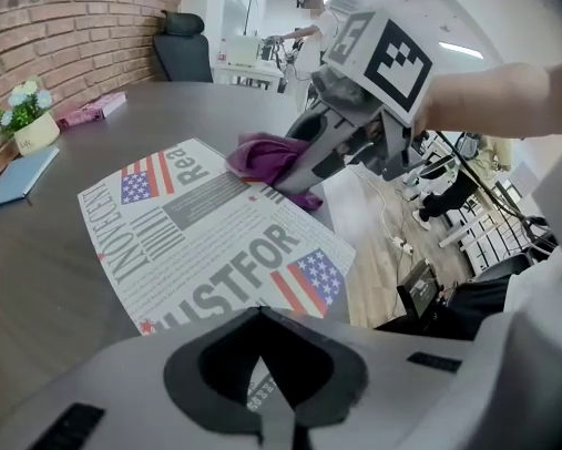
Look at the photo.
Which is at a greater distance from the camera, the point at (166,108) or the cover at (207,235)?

the point at (166,108)

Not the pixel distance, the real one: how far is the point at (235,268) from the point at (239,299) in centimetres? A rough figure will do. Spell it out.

two centimetres

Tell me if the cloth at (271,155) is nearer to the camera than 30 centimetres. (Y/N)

Y

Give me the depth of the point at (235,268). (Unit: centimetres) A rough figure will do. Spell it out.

twelve centimetres

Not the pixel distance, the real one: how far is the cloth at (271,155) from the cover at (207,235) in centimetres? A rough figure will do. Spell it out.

ten centimetres

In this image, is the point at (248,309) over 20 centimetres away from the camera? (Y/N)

N

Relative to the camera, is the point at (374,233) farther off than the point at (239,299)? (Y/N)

Y

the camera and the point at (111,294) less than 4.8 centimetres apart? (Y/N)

N

